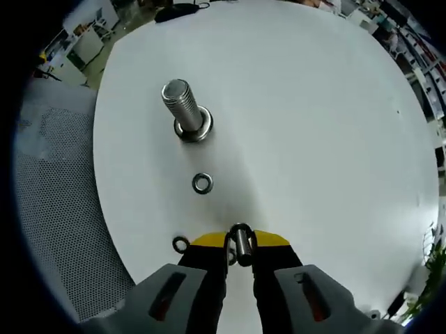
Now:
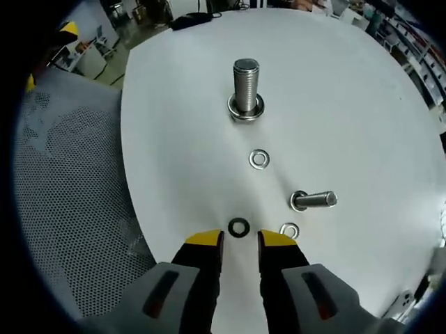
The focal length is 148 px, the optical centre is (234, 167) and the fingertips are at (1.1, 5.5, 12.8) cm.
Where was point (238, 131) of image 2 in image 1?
[186, 151]
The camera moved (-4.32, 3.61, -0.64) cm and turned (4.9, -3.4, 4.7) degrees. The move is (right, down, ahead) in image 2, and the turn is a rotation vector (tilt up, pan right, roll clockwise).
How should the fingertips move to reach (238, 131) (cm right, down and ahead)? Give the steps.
Match in image 1: (186, 151)
Lens distortion: small
Corrected for the turn = (186, 151) rotated by (-4.9, 3.4, -4.7) degrees = (195, 167)
Shift in x = 195 - 238 = -43 px
Pixels from centre = 195 - 234 = -39 px
Depth = (focal length * move right - pixels from centre * move ahead) / shift = (148 * (-4.32) - (-39) * (-0.64)) / (-43) = (-639.36 - 24.96) / (-43) = -664.32 / (-43) = 15.4 cm
Right of the camera = (x - centre x) * depth / focal length = (238 - 234) * 15.4 / 148 = 0.4 cm
Down from the camera = (y - centre y) * depth / focal length = (131 - 167) * 15.4 / 148 = -3.7 cm
Offset = (right, down, depth) - fingertips = (0.4, -3.7, 15.4) - (1.1, 5.5, 12.8) = (-0.7, -9.2, 2.6) cm
Between the fingers? no
